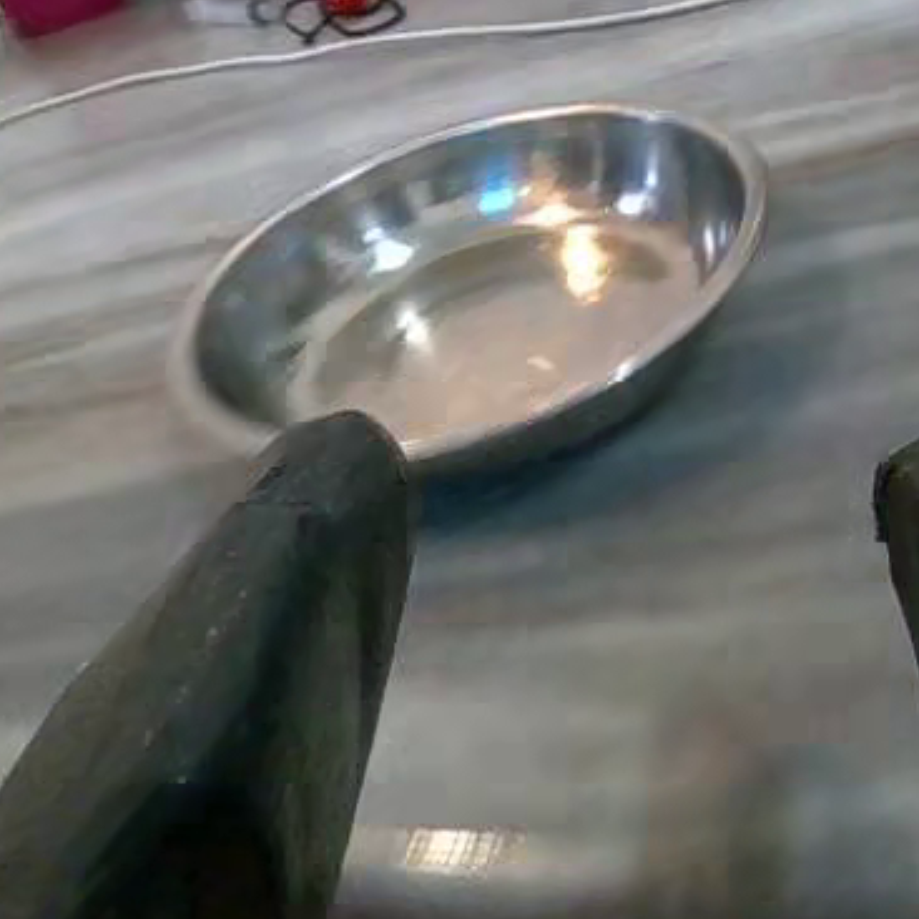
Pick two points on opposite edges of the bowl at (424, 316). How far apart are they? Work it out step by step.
Actual size: about 12.8 cm
Edge pixels: (187, 396), (764, 204)
Size in pixels = sqrt((764 - 187)^2 + (396 - 204)^2) = 608 px
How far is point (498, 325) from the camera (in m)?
0.25
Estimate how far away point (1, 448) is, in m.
0.27
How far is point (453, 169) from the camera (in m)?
0.28
